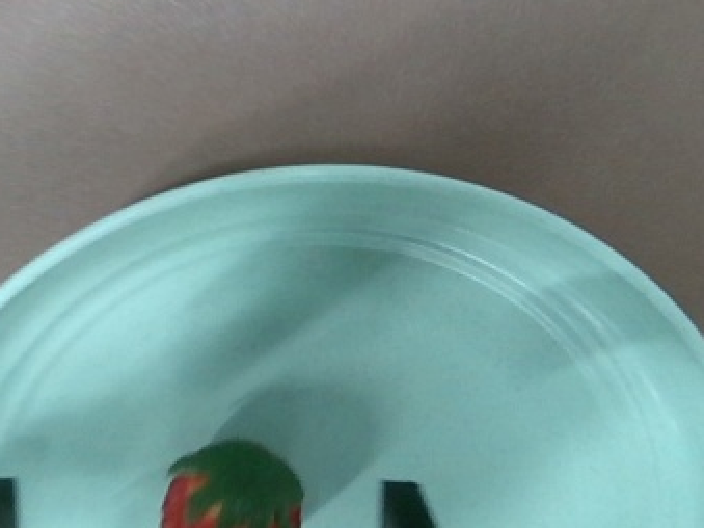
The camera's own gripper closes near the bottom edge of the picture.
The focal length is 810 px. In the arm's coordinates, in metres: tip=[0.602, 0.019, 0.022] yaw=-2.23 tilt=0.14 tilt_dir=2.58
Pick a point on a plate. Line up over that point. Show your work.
Plate: pixel (576, 387)
Spot straight below the gripper: (199, 504)
Gap right in the image ≈ 0.085 m
Gap up in the image ≈ 0.016 m
Image right, in the arm's axes = (cos(yaw), sin(yaw)) = (cos(-2.23), sin(-2.23)) = (-0.612, -0.790)
Image up, in the arm's axes = (-sin(yaw), cos(yaw)) = (0.790, -0.612)
Move = gap right × image right + gap up × image up = 0.085 × (-0.612, -0.790) + 0.016 × (0.790, -0.612) = (-0.039, -0.077) m
New position = tip + move = (0.602, 0.019) + (-0.039, -0.077) = (0.563, -0.058) m
Distance to move = √((-0.039)² + (-0.077)²) = 0.086 m
Lined up before moving (within 0.02 m)? 0.086 ≥ 0.02, so no
